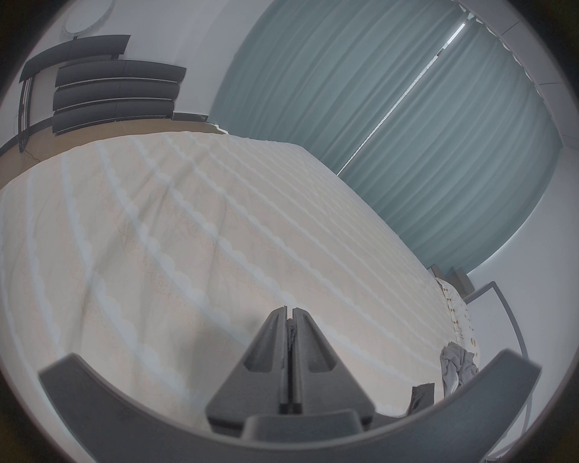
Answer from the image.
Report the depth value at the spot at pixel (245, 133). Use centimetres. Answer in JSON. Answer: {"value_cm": 145.2}
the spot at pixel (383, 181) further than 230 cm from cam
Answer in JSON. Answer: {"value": false}
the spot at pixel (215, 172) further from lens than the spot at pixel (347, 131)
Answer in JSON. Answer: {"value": false}
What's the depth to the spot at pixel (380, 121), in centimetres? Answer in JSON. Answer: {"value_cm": 93.6}
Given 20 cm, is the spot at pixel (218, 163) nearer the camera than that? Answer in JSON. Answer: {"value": false}
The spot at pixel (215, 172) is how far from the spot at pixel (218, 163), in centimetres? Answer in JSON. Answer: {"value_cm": 4.3}
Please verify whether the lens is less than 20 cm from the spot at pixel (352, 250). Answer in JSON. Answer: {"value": false}
